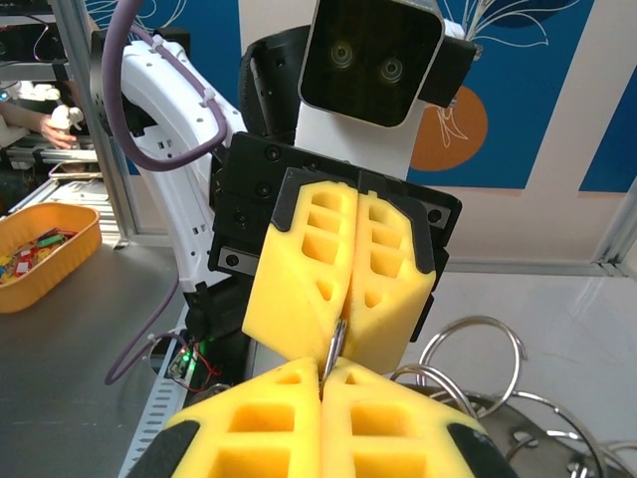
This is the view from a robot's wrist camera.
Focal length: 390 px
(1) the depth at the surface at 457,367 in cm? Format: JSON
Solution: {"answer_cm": 56.4}
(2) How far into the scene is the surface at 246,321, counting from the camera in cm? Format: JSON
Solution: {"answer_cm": 11.0}
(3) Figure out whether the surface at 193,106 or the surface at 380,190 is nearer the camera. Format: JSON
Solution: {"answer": "surface at 380,190"}
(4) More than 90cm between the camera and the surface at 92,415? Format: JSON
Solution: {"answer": false}
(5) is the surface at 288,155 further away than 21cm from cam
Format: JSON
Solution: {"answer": false}
